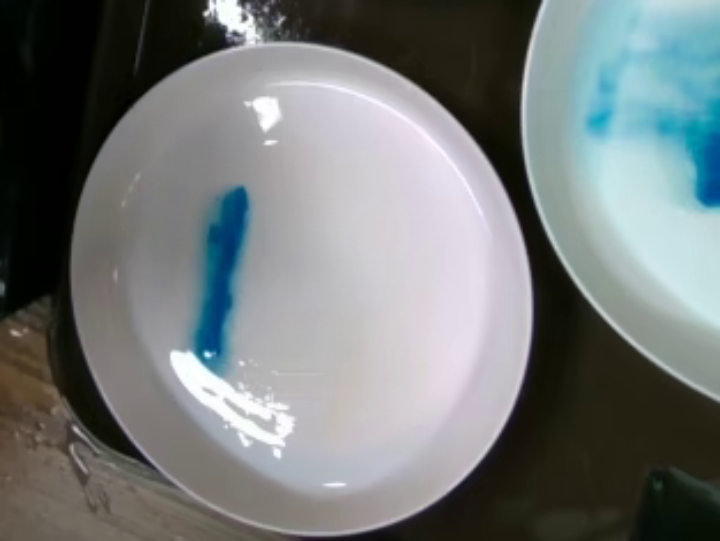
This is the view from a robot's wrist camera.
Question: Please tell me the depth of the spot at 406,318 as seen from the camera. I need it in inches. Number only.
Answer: 11.2

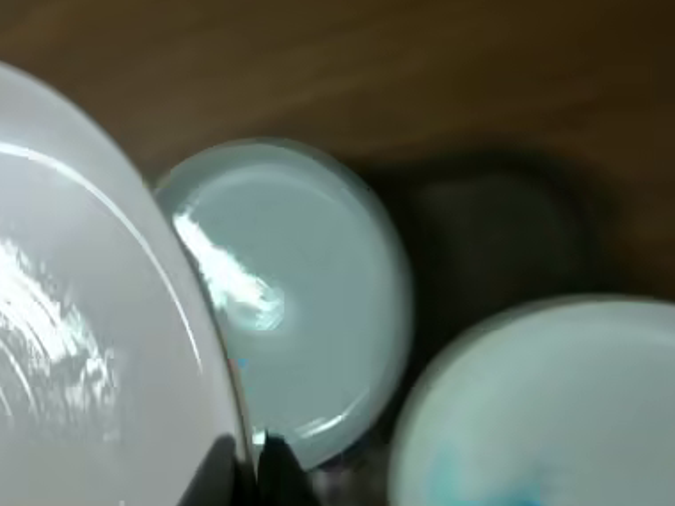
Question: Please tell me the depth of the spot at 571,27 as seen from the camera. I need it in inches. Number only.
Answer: 12.3

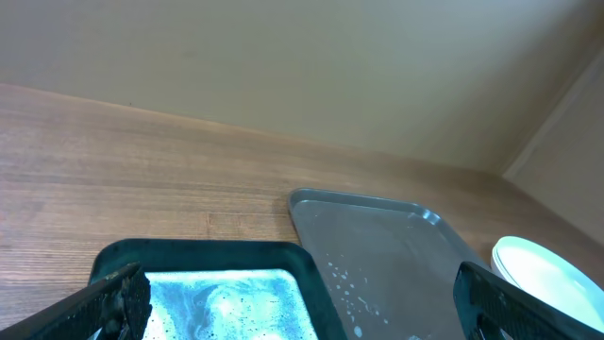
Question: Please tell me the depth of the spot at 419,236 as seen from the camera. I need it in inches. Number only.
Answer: 19.3

